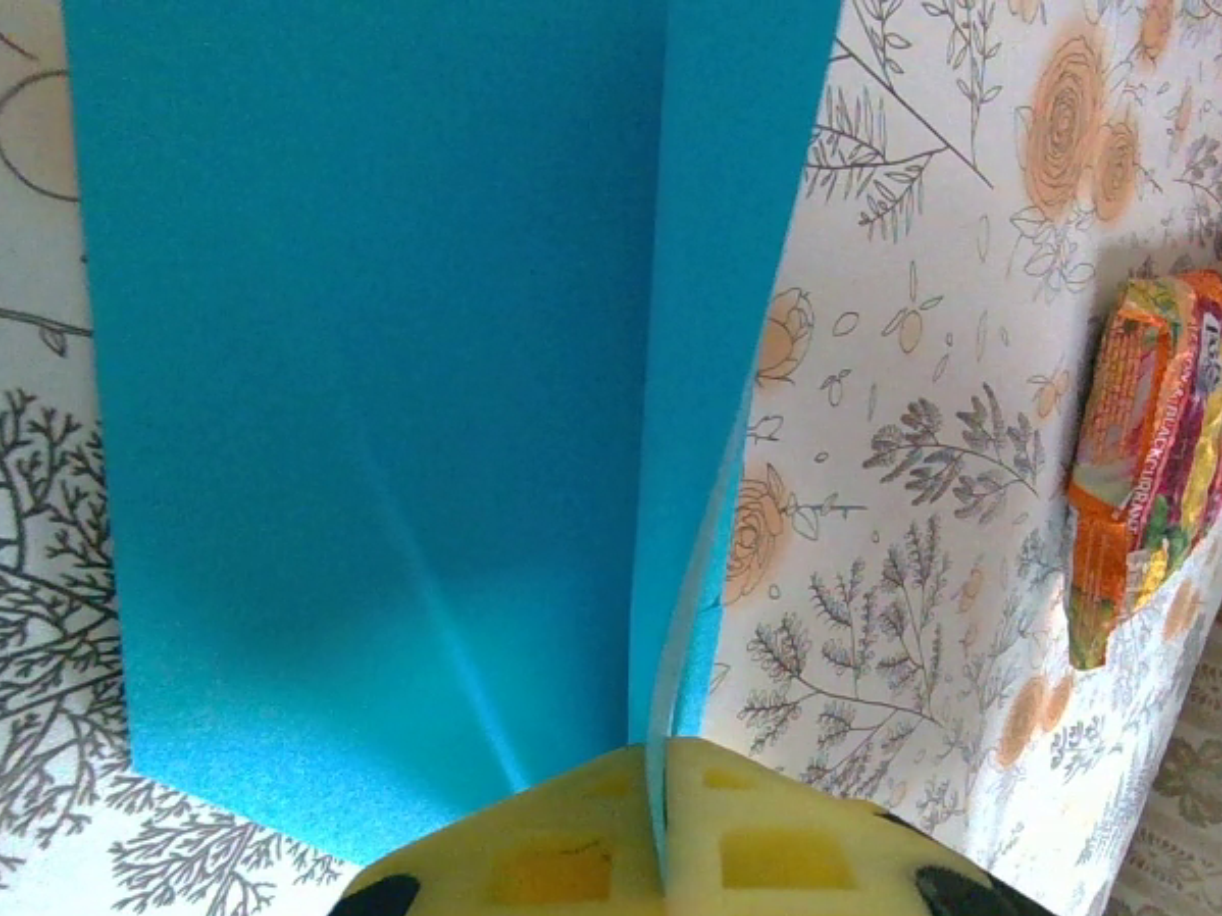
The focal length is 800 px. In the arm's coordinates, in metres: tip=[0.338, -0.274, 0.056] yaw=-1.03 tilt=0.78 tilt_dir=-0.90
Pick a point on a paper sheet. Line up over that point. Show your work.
Paper sheet: at (402, 366)
Spot straight below the gripper: (500, 668)
Gap right in the image ≈ -0.009 m
Gap up in the image ≈ 0.046 m
Image right, in the arm's axes = (cos(yaw), sin(yaw)) = (cos(-1.03), sin(-1.03)) = (0.515, -0.857)
Image up, in the arm's axes = (-sin(yaw), cos(yaw)) = (0.857, 0.515)
Move = gap right · image right + gap up · image up = -0.009 · (0.515, -0.857) + 0.046 · (0.857, 0.515) = (0.035, 0.031) m
Goal = tip + move = (0.338, -0.274) + (0.035, 0.031) = (0.373, -0.243) m
Distance to move = √(0.035² + 0.031²) = 0.047 m
Lined up before moving (within 0.02 m)? 0.047 ≥ 0.02, so no
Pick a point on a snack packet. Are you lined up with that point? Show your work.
Snack packet: at (1155, 449)
Spot straight below the gripper: (500, 668)
Gap right in the image ≈ 0.226 m
Gap up in the image ≈ -0.014 m (measured parallel to the ground, though from here the point appears above the landing spot)
Image right, in the arm's axes = (cos(yaw), sin(yaw)) = (cos(-1.03), sin(-1.03)) = (0.515, -0.857)
Image up, in the arm's axes = (-sin(yaw), cos(yaw)) = (0.857, 0.515)
Move = gap right · image right + gap up · image up = 0.226 · (0.515, -0.857) + (-0.014) · (0.857, 0.515) = (0.104, -0.201) m
Goal = tip + move = (0.338, -0.274) + (0.104, -0.201) = (0.442, -0.475) m
Distance to move = √(0.104² + (-0.201)²) = 0.226 m
Lined up (within 0.02 m)? 0.226 ≥ 0.02, so no
